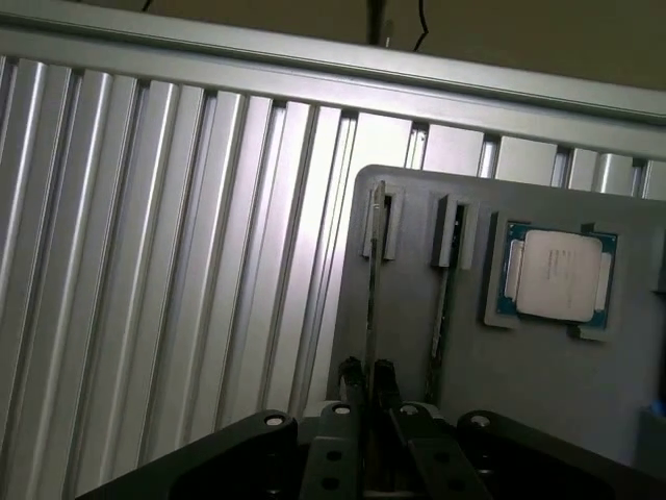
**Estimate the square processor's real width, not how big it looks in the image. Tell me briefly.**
5.3 cm

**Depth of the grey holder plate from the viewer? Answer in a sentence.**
It's about 21.4 cm away.

